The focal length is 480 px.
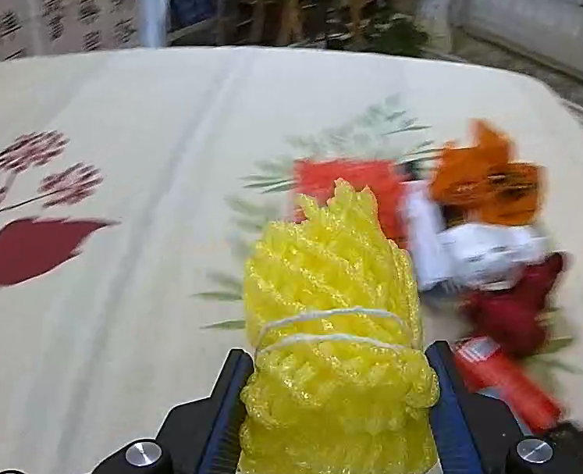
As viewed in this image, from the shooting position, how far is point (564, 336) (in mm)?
203

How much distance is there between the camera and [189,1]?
56.91 inches

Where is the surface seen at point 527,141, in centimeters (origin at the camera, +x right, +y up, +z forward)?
(18.4, 7.6, 33.9)

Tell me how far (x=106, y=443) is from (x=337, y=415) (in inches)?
4.60

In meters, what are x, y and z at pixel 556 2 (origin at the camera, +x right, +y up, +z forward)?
(0.953, 0.877, 1.417)

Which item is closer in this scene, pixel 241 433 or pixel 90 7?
pixel 241 433

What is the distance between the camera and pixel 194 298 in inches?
8.63

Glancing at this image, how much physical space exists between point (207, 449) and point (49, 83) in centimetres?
42.3

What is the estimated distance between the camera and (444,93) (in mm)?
394

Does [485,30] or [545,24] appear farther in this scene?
[485,30]

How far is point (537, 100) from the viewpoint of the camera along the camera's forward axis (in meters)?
0.402

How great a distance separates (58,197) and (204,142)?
105 mm

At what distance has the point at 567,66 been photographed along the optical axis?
1.380 meters

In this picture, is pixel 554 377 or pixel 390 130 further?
pixel 390 130

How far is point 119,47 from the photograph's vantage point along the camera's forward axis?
3.642 feet

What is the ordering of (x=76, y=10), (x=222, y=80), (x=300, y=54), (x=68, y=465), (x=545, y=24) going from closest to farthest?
(x=68, y=465), (x=222, y=80), (x=300, y=54), (x=76, y=10), (x=545, y=24)

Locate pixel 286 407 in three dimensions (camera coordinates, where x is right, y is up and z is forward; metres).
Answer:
(-0.002, -0.034, 0.092)

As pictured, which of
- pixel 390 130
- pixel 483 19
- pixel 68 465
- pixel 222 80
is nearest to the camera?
pixel 68 465

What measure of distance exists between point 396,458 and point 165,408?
11.2 centimetres

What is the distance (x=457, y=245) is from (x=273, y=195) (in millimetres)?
113

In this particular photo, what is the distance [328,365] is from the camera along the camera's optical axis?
9.3 centimetres

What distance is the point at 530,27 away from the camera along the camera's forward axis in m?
1.396

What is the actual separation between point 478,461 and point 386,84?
377 millimetres
